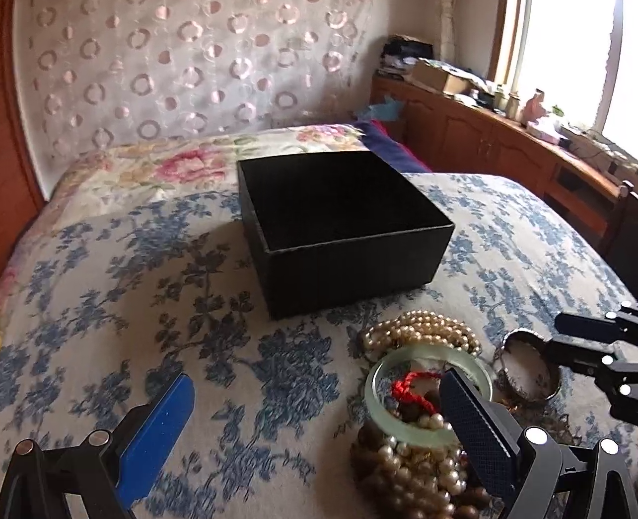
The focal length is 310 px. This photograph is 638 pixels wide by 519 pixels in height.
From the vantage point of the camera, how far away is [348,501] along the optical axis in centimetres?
11.2

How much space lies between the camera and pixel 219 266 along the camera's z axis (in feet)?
0.742

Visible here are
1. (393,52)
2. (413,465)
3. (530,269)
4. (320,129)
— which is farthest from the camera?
(393,52)

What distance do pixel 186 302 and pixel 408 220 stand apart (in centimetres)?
17.9

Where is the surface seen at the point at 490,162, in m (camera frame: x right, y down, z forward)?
(0.860, -0.504, 1.315)

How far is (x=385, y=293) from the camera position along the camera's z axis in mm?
211

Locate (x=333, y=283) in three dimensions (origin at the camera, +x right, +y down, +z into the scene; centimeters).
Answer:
(0.9, 1.4, 18.5)

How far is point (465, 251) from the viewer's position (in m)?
0.266

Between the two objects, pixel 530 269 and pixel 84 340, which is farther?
pixel 530 269

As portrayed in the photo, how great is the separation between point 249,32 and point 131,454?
212.5 centimetres

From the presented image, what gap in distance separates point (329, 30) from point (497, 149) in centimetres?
133.8

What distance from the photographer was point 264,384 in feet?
0.520

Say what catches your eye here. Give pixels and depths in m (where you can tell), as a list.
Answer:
- low wooden cabinet (491,146): 1.285 m
- pale green jade bangle (417,354)
- silver bangle (511,340)
- open black box (343,226): 0.266 m

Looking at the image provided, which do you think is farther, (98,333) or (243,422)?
(98,333)

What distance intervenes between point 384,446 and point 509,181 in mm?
469

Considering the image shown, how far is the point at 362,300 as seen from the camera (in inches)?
8.30

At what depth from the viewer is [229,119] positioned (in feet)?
6.095

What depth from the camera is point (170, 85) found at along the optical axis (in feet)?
5.039
